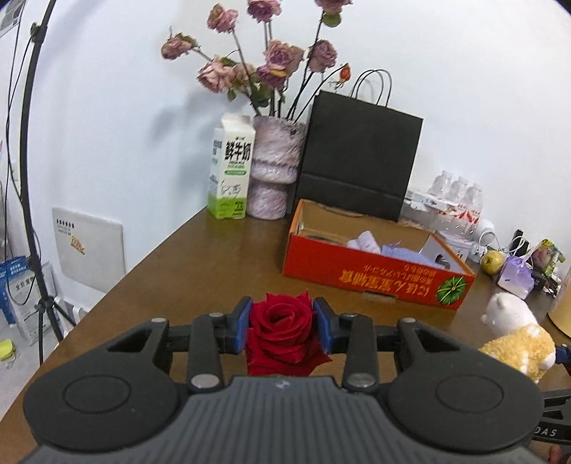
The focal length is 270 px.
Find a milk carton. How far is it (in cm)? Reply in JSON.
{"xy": [232, 145], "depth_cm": 53.3}
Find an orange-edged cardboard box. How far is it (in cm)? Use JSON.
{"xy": [318, 255], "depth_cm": 38.8}
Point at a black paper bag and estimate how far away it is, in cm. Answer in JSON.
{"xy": [359, 152], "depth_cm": 56.6}
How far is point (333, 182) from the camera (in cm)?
59.5
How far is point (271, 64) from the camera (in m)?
0.424
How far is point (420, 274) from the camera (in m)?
0.378
